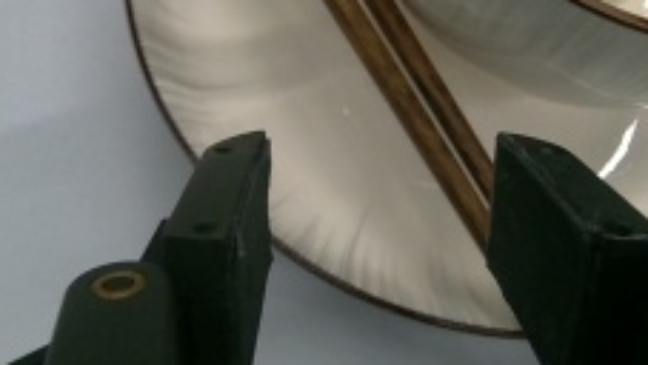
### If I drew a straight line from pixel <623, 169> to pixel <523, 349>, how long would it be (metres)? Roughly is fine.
About 0.06 m.

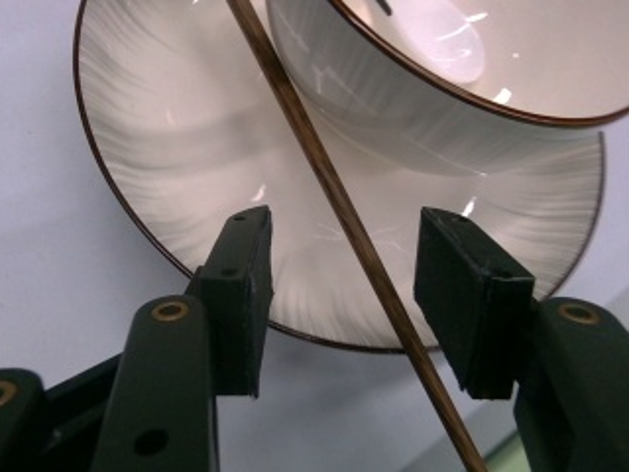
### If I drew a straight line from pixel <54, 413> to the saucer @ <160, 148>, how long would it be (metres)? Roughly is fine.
About 0.10 m.

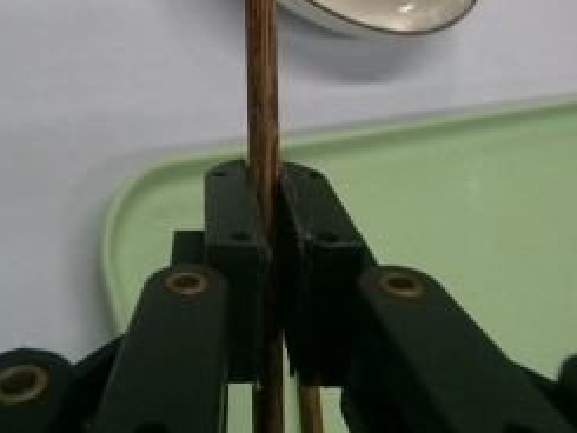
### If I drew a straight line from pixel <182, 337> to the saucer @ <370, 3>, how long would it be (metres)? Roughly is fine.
About 0.24 m.

